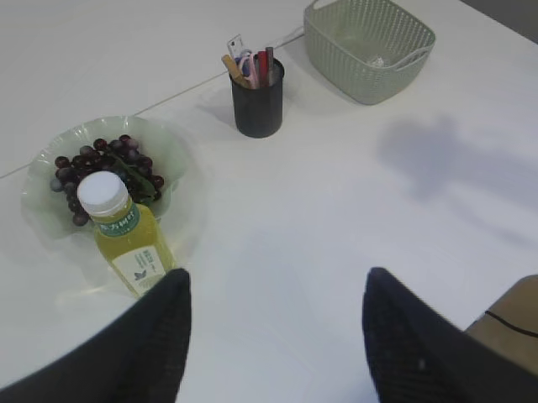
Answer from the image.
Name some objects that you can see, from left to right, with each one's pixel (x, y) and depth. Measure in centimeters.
pale green bowl: [47, 211]; 55.6 cm
dark grape bunch: [122, 156]; 61.8 cm
yellow-green juice bottle: [127, 233]; 41.4 cm
brown wooden stick: [231, 66]; 60.1 cm
scissors: [246, 65]; 62.2 cm
black pen holder: [258, 112]; 63.5 cm
red pen: [263, 65]; 63.0 cm
gray plastic basket: [371, 50]; 79.8 cm

